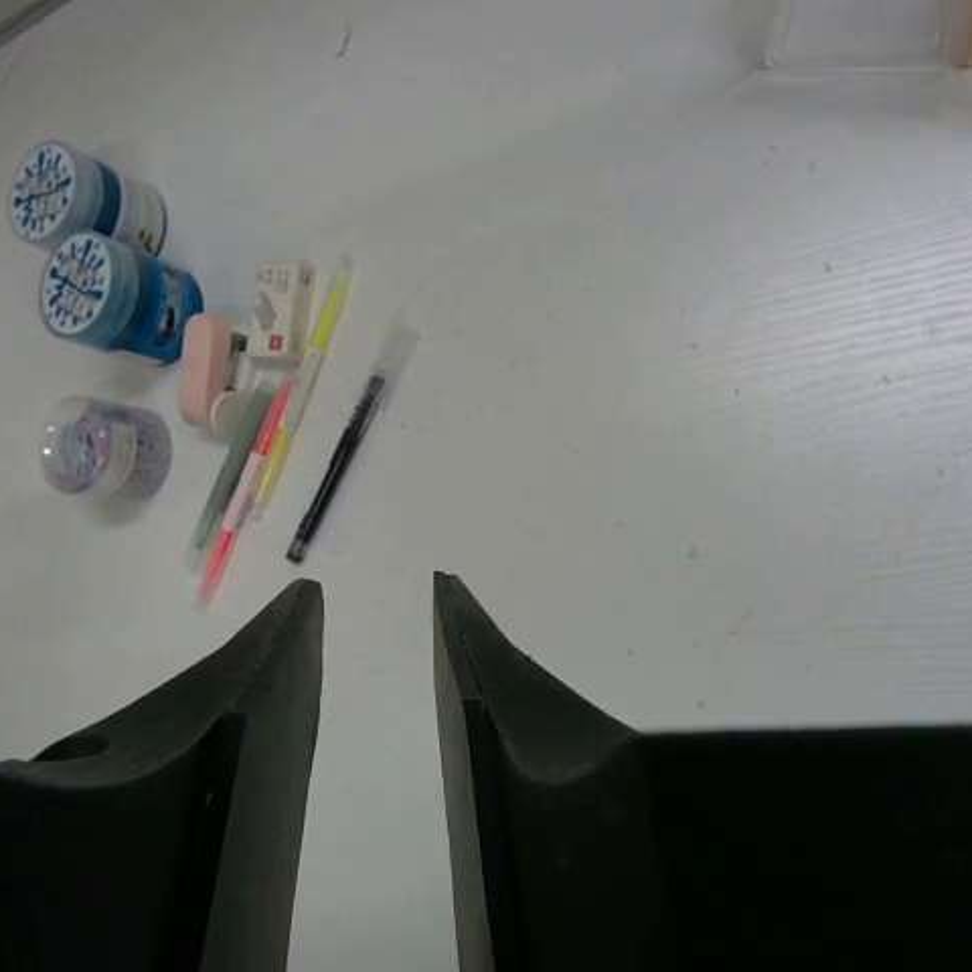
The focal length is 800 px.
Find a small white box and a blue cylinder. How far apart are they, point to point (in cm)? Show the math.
Small white box: pixel (286, 282), depth ≈ 44.5 cm
Blue cylinder: pixel (110, 298), depth ≈ 43.6 cm
Gap across the image ≈ 9.6 cm
Depth gap = 44.5 − 43.6 = 0.9 cm
Distance = √(gap across the image² + depth gap²) = √(9.6² + 0.9²) = 9.6 cm
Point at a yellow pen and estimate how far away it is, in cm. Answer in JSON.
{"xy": [335, 298], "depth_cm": 44.1}
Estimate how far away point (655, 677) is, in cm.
34.7
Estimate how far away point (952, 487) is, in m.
0.300
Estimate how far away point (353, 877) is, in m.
0.411
